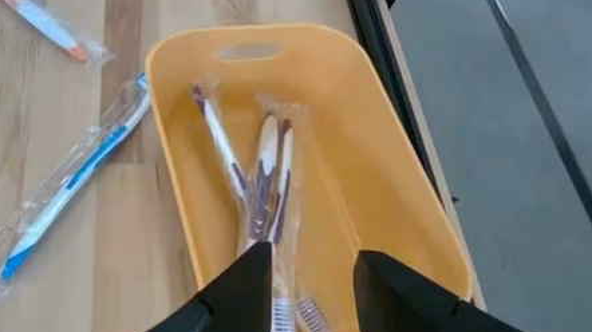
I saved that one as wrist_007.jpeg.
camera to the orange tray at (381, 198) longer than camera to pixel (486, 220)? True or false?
False.

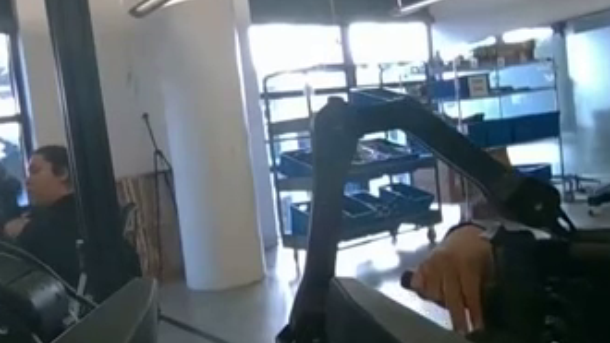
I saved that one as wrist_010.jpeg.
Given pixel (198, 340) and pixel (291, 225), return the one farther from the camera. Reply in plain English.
The more distant is pixel (291, 225).

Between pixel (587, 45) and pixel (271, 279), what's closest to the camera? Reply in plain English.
Looks like pixel (271, 279).

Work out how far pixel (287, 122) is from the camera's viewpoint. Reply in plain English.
Somewhere near 533.9 centimeters.

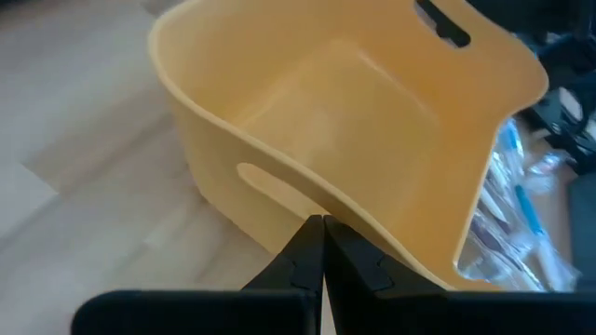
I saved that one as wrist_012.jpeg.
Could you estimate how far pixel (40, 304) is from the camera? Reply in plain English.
Maybe 12.8 centimeters.

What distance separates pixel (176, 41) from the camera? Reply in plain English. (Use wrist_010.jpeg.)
Its depth is about 461.9 centimeters.

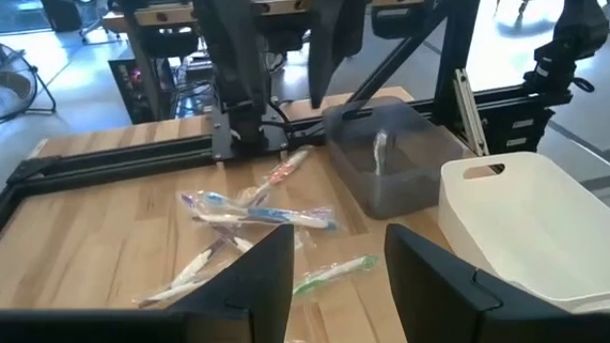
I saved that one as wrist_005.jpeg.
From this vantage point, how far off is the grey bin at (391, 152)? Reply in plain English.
Its depth is about 57.9 centimeters.

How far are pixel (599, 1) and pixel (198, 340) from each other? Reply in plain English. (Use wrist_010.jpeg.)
Straight line: 439.4 centimeters.

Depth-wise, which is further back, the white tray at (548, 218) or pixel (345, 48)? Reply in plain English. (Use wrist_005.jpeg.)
the white tray at (548, 218)

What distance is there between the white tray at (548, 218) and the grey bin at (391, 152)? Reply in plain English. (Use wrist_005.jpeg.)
Close to 24.4 centimeters.

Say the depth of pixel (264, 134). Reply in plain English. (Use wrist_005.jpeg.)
Close to 60.3 centimeters.

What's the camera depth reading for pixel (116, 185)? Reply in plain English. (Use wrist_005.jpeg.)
About 56.0 centimeters from the camera.

